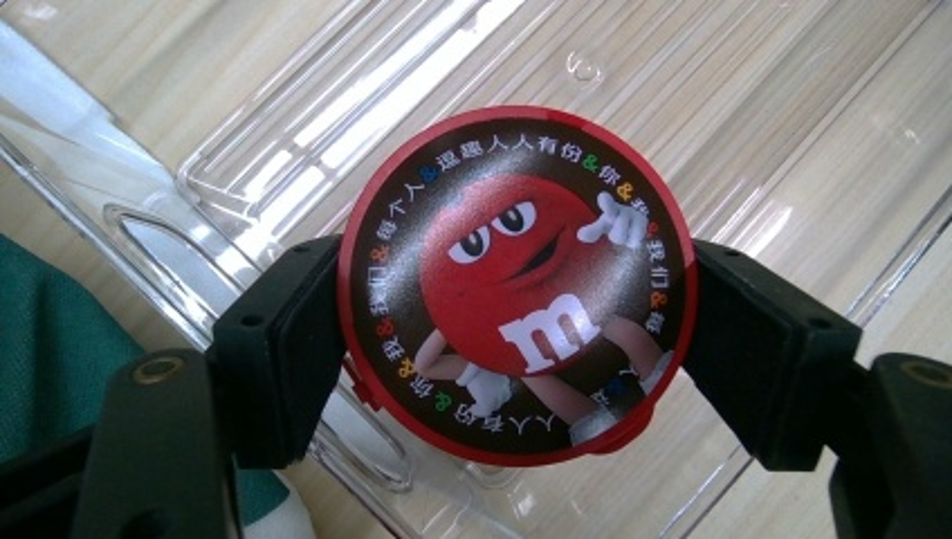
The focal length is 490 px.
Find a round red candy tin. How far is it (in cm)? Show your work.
Position in the image: (517, 293)
Edge pixels: (517, 106), (517, 463)
Size in the image = 463 - 106 = 357 px
Real size ~ 5.5 cm
Depth = focal length * real size / size in the image = 490 * 5.5 / 357 = 7.5 cm
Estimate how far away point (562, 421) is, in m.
0.07
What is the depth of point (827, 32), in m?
0.18
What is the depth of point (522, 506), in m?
0.16
